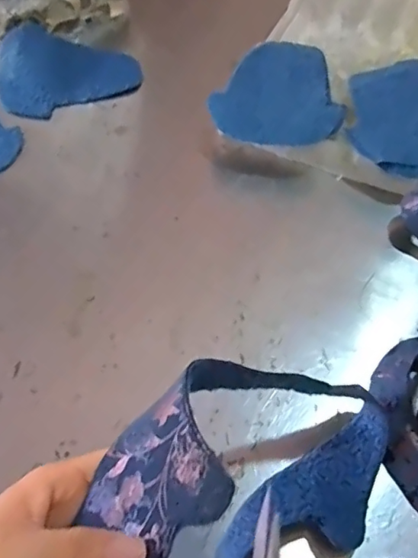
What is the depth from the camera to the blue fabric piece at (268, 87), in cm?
53.2
